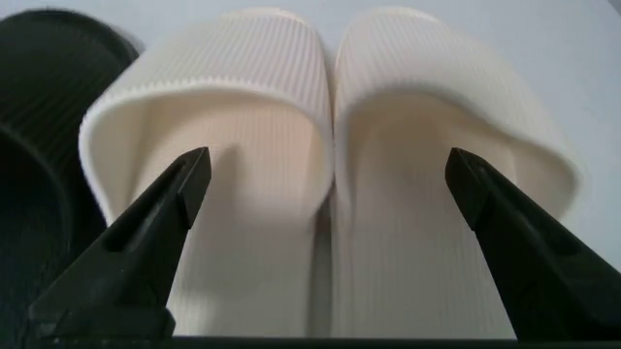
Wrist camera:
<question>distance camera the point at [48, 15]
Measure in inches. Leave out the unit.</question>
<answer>6.9</answer>
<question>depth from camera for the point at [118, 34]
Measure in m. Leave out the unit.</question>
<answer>0.186</answer>
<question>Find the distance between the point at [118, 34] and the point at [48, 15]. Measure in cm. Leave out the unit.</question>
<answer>3.4</answer>
